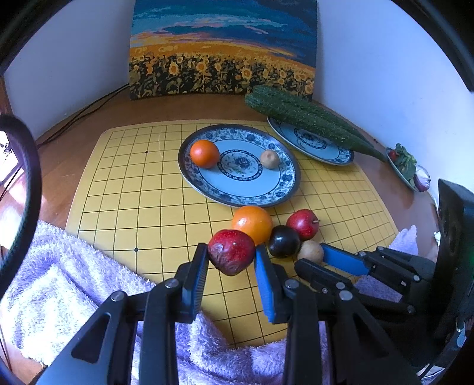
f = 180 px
<question>In this image, which is closer: the small tan fruit located at (269, 158) or the red apple located at (231, 249)?</question>
<answer>the red apple</answer>
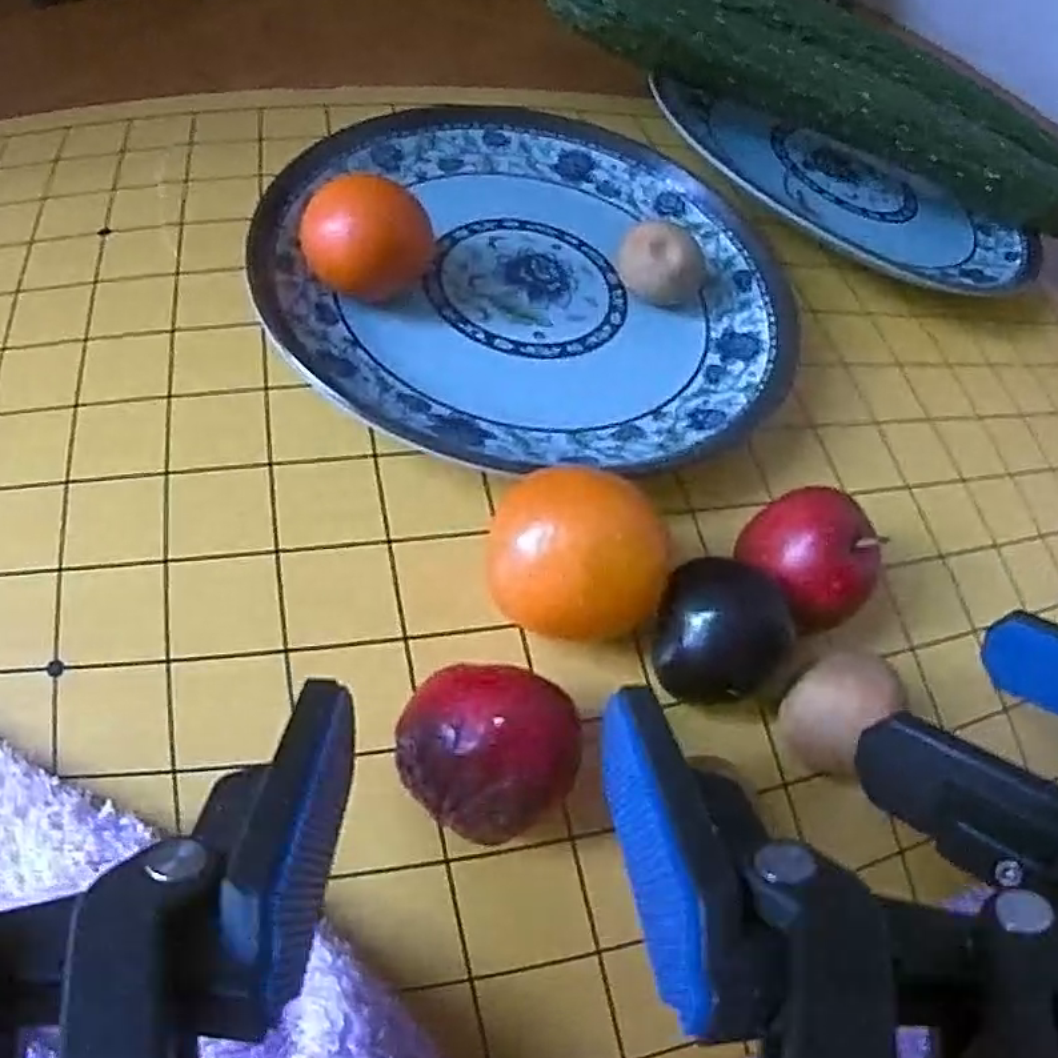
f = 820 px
<question>In this image, which is closer: the pale brown fruit located at (657, 256) or the red apple located at (813, 538)?</question>
<answer>the red apple</answer>
